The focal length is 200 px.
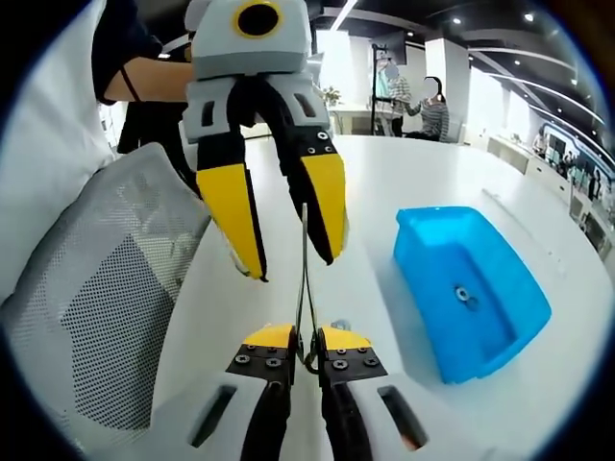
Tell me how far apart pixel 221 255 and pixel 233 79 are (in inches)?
7.40

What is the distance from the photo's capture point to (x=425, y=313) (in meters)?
0.143

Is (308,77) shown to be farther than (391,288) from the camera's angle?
No

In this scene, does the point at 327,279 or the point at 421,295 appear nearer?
the point at 421,295

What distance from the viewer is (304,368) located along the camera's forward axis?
0.127 metres

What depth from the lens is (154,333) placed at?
150 mm

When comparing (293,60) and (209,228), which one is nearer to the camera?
(293,60)

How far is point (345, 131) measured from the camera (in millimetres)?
2754

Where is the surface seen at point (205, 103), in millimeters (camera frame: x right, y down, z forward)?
(-57, -72, 83)

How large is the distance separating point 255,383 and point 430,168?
1.767 ft

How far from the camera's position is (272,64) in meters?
0.094

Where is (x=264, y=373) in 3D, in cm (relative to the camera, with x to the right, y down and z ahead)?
(-1.6, 5.1, 6.1)

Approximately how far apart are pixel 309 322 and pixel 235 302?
72 millimetres

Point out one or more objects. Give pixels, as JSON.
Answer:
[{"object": "grey mesh chair", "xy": [106, 317]}]

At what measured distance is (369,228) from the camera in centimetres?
25.1

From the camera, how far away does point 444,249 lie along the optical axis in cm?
20.6

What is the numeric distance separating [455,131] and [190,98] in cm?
360.3

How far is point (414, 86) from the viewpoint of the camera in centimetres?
276.6
